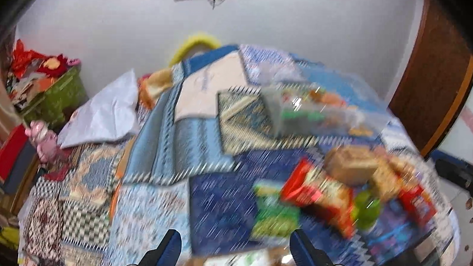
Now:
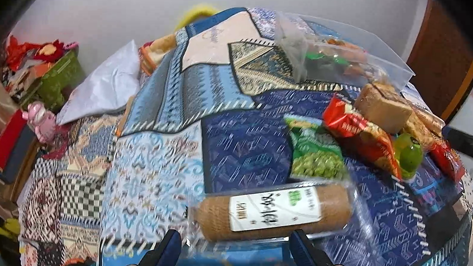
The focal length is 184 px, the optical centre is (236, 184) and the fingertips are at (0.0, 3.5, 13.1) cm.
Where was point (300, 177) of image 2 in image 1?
[259, 238]
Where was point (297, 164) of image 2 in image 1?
[258, 226]
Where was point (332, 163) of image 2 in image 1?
[286, 226]
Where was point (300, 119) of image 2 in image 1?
[267, 185]
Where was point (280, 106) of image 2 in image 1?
[254, 168]
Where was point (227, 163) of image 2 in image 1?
[207, 220]
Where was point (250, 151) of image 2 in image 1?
[225, 211]
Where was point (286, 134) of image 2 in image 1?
[255, 197]
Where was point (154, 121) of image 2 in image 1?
[150, 172]
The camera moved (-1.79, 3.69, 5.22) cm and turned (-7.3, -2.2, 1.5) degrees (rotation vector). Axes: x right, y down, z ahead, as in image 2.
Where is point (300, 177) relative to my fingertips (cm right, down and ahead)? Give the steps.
Same point in image 1: (259, 238)
Lens distortion: small
Without the rotation = (259, 238) rotated by (7.3, 2.2, -1.5) degrees = (267, 213)
Disparity in y = 213 − 177 = 36 px
Pixels from centre = 213 − 184 = 29 px
Depth = (focal length × move down − pixels from centre × move ahead) / disparity = (184 × 3.69 − 29 × 5.22) / 36 = (678.96 − 151.38) / 36 = 527.58 / 36 = 14.7 cm
Right of the camera ≈ 5.3 cm
Down from the camera ≈ -0.5 cm
Offset = (right, down, depth) − fingertips = (5.3, -0.5, 14.7) − (0.0, 3.5, 13.1) = (5.3, -4.0, 1.6) cm
Would the fingertips close on that exact spot? no
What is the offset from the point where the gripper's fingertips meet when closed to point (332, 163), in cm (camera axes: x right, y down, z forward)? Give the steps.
Same point in image 1: (286, 226)
Lens distortion: too large to triangulate
Depth by eye ≈ 13.8 cm
Right of the camera ≈ 8.0 cm
Down from the camera ≈ -1.8 cm
Offset = (right, down, depth) − fingertips = (8.0, -1.8, 13.8) − (0.0, 3.5, 13.1) = (8.0, -5.3, 0.7) cm
Would the fingertips close on that exact spot? no
